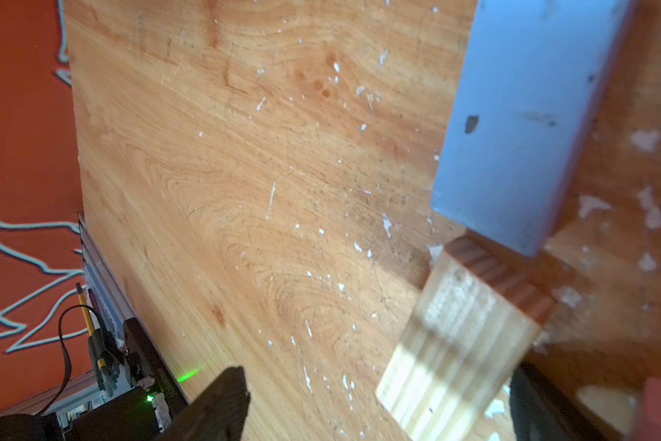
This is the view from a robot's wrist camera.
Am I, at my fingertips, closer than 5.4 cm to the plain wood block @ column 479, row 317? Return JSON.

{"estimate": true}

